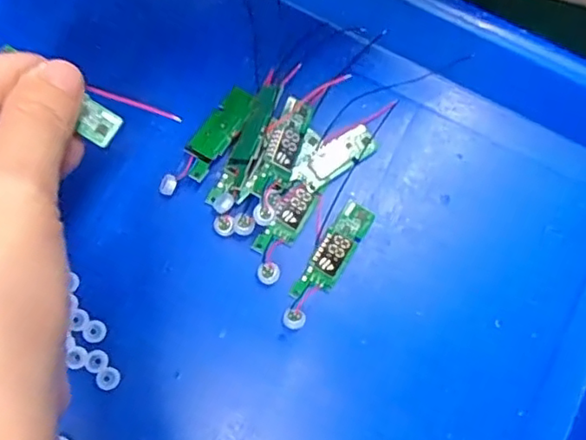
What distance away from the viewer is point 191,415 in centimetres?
21.4

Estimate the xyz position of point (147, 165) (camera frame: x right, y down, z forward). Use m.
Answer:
(-0.056, -0.021, 0.228)

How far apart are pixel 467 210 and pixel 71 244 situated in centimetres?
15.2

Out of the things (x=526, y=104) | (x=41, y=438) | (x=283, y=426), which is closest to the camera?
(x=41, y=438)

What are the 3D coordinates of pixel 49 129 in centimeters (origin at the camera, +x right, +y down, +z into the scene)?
(-6.6, -2.5, 16.3)

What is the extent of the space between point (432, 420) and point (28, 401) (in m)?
0.143

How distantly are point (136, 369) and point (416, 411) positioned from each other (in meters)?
0.103

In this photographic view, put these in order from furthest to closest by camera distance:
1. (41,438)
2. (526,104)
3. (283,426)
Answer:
(526,104), (283,426), (41,438)

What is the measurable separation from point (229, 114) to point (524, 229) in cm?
12.4

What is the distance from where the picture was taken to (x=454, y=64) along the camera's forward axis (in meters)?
0.238

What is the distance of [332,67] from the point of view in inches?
9.70

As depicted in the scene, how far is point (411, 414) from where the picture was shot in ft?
0.707

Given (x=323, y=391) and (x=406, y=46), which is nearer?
(x=323, y=391)

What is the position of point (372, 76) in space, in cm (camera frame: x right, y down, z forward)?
(3.3, -5.9, 24.7)

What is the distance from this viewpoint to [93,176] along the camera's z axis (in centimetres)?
22.6

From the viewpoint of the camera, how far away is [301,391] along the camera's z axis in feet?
0.706

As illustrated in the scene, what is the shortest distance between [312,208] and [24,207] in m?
0.112

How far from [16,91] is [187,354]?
0.106 meters

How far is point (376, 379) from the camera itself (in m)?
0.218

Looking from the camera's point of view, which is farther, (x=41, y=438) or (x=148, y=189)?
(x=148, y=189)

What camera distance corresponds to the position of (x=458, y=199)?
233mm

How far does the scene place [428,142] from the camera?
239 mm

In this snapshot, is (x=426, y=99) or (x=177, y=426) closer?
(x=177, y=426)
